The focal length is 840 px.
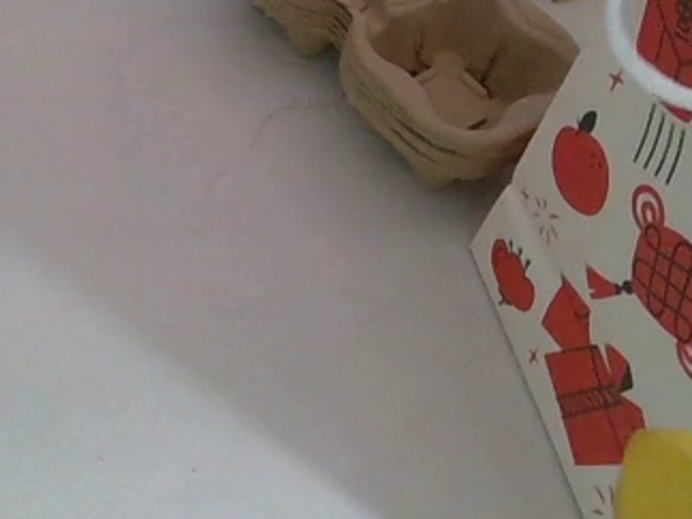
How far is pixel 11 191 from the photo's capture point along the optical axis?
1.312 ft

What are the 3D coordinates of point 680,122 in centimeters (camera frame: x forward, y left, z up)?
(27.3, -10.2, 4.3)

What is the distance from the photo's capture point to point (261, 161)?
1.440ft

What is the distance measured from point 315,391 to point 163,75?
0.197 meters

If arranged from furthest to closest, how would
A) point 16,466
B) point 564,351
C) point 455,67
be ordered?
point 455,67
point 564,351
point 16,466

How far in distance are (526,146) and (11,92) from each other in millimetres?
267

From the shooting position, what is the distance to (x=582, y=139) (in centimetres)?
32.6

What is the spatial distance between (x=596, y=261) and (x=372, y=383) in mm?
114

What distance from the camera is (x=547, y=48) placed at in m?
0.429

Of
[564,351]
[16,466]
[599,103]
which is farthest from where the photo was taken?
[564,351]

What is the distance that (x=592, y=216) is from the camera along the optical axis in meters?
0.330

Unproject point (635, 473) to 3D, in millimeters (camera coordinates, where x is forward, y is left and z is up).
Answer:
(100, -31, -23)

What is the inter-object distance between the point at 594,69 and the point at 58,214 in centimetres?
25.0

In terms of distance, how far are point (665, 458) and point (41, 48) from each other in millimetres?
432

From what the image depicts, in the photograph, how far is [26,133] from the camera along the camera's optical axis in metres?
0.419

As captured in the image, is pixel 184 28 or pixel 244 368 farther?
pixel 184 28

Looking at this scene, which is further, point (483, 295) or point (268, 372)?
point (483, 295)

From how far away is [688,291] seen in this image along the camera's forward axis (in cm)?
28.7

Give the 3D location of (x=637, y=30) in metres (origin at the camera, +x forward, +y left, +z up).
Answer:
(0.279, -0.093, 0.074)

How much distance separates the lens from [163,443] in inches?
14.06

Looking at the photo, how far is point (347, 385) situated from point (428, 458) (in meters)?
0.045

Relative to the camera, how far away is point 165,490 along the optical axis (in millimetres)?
348

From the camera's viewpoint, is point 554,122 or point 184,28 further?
point 184,28
